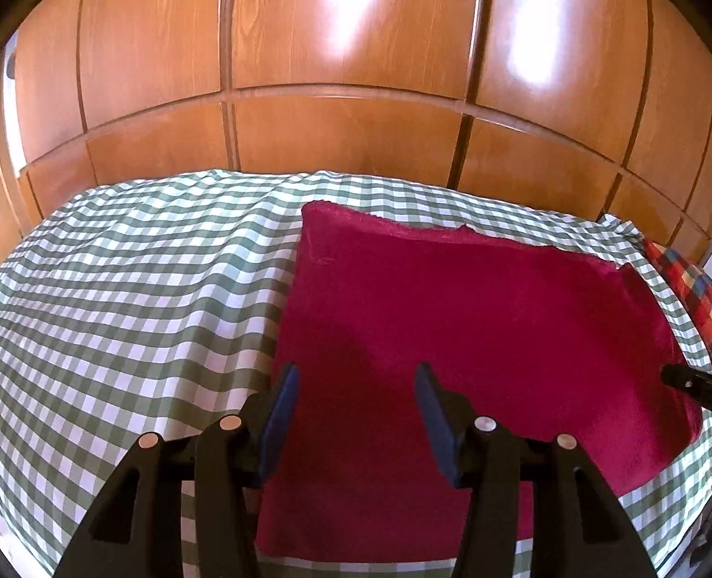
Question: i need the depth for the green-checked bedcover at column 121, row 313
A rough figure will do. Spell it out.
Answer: twenty-one centimetres

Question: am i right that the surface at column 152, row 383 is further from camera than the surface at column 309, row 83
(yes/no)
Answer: no

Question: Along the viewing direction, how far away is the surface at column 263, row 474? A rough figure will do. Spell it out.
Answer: six centimetres

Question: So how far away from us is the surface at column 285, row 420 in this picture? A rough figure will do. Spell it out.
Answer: nine centimetres

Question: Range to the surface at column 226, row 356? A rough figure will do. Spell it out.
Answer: nineteen centimetres

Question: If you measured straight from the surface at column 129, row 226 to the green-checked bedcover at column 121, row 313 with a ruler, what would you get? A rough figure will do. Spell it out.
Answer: seventeen centimetres

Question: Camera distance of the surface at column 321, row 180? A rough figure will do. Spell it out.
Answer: thirty-nine centimetres

